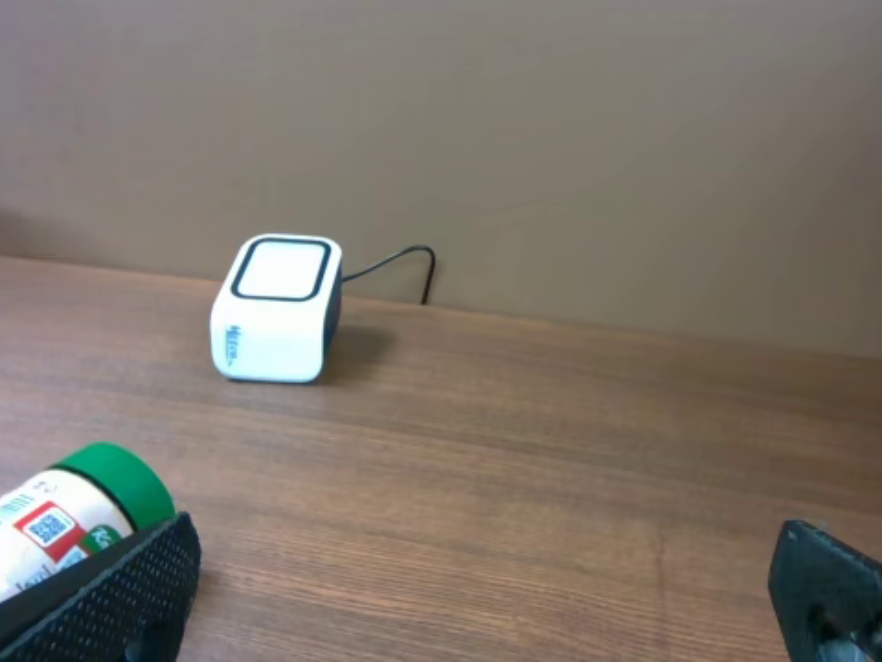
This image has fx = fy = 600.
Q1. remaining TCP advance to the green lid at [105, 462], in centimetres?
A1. approximately 16.1 centimetres

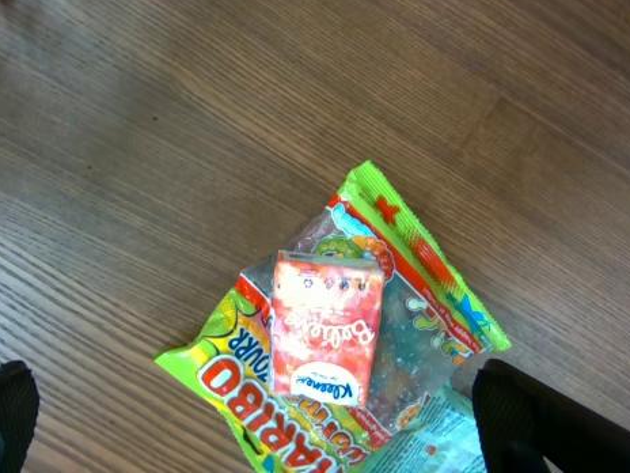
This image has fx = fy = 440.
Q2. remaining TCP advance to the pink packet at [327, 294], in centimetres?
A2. approximately 10.3 centimetres

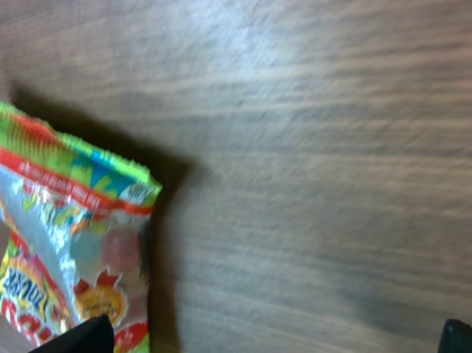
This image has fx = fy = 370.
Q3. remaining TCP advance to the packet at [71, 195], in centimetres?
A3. approximately 6.7 centimetres

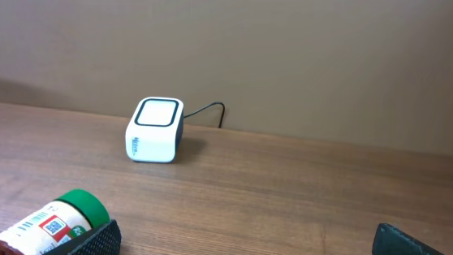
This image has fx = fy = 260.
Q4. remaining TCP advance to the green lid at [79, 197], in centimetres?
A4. approximately 16.1 centimetres

